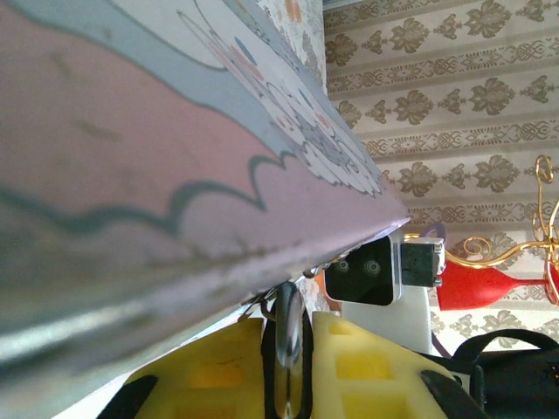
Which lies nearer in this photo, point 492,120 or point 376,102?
point 492,120

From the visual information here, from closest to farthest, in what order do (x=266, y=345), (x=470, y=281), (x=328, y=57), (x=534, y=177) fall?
1. (x=266, y=345)
2. (x=470, y=281)
3. (x=534, y=177)
4. (x=328, y=57)

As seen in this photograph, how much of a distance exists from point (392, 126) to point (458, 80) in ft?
0.461

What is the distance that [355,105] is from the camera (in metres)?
0.697

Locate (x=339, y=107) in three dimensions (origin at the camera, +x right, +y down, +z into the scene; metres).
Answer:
(0.119, -0.214, 0.710)

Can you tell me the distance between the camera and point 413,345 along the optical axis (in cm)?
18.8

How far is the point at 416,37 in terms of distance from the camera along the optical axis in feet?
2.153

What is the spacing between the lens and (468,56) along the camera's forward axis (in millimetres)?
625

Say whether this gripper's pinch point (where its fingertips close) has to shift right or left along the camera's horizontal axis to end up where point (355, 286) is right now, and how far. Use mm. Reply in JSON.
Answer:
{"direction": "right", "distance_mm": 39}

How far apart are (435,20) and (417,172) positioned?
292 millimetres

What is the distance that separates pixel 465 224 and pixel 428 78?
0.288 meters

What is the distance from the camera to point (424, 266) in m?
0.177

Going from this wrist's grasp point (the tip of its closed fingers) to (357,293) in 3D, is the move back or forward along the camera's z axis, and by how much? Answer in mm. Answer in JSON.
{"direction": "forward", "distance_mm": 94}

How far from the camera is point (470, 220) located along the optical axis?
2.057 feet

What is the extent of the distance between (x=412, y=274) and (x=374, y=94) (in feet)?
1.911

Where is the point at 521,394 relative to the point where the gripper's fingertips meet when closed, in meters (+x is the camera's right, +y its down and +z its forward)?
(0.135, 0.072, 0.099)

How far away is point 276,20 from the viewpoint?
40.7 centimetres

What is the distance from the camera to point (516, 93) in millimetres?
599

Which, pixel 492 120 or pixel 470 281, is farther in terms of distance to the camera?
pixel 492 120

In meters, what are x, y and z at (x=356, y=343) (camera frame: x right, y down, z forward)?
(0.016, 0.029, 0.074)

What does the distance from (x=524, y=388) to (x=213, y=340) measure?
20.8cm

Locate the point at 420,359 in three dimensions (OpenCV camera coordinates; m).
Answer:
(0.028, 0.030, 0.067)

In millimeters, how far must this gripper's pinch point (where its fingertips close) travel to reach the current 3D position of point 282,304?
32

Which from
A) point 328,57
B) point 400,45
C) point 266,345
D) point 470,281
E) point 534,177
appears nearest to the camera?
point 266,345

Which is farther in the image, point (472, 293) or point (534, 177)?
point (534, 177)

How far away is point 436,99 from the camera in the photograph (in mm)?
645

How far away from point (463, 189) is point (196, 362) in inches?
26.23
